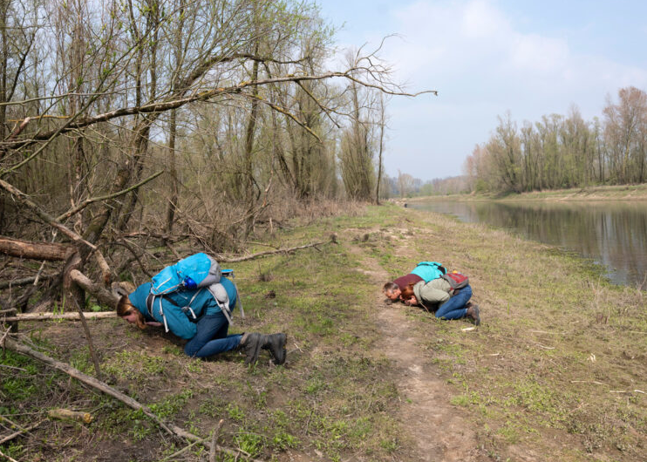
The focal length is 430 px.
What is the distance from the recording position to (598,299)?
800cm

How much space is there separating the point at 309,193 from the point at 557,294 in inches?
675

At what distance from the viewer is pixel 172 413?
330 cm

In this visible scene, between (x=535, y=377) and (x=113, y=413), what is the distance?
425cm

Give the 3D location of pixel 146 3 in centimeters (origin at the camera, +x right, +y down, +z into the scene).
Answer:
(-271, -350, 645)

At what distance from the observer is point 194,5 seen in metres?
6.63

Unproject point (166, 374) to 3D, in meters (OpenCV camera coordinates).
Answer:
(-1.43, 1.30, 3.92)

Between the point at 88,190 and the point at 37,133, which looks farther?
the point at 88,190

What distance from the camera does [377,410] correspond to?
12.9 feet

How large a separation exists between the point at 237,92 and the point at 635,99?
191ft

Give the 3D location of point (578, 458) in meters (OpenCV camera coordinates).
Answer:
(1.97, 1.76, 3.41)

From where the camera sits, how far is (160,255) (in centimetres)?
940

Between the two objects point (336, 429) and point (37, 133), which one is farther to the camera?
point (37, 133)

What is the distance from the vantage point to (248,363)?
447 cm

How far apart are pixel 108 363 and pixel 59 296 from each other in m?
2.12

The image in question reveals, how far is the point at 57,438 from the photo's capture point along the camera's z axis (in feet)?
9.45

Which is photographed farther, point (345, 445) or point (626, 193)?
point (626, 193)

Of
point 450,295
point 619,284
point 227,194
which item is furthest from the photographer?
point 227,194

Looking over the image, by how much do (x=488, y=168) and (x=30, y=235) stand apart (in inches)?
3061

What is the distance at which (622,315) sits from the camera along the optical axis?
7363 millimetres

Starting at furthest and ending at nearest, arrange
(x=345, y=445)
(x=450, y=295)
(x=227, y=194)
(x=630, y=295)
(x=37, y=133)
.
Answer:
(x=227, y=194)
(x=630, y=295)
(x=450, y=295)
(x=37, y=133)
(x=345, y=445)

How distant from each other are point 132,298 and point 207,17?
15.5 feet

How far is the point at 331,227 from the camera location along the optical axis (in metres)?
17.6
